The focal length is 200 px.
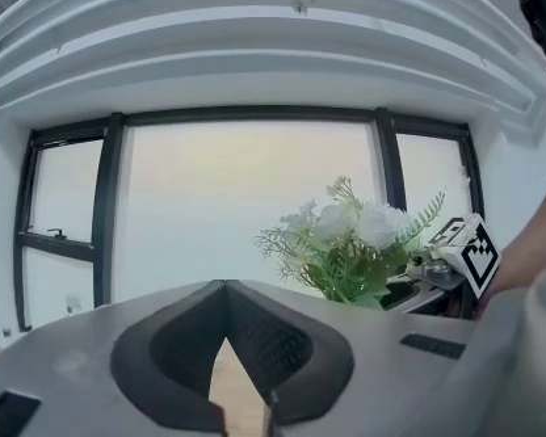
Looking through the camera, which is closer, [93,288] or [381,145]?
[93,288]

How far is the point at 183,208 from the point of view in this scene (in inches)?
38.49

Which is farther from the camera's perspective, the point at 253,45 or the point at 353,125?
the point at 353,125

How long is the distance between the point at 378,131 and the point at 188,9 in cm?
119.4

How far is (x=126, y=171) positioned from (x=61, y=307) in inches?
41.52

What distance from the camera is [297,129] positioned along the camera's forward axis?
1091 mm

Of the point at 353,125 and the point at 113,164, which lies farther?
the point at 353,125

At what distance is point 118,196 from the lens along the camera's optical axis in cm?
91.6

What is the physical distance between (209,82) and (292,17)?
0.488 meters

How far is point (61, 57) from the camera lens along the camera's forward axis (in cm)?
43.9

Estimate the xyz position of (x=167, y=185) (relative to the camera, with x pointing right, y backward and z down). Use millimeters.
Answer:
(-570, -965, -170)

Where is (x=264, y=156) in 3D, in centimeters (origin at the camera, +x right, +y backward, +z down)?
(-3.8, -105.4, -33.4)

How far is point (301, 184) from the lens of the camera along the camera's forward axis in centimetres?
108.3

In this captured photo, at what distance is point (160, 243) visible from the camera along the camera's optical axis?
37.63 inches

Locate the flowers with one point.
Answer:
(355, 242)

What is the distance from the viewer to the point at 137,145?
0.935 m

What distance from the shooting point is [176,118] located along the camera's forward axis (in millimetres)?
938

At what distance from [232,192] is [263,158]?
0.824 ft
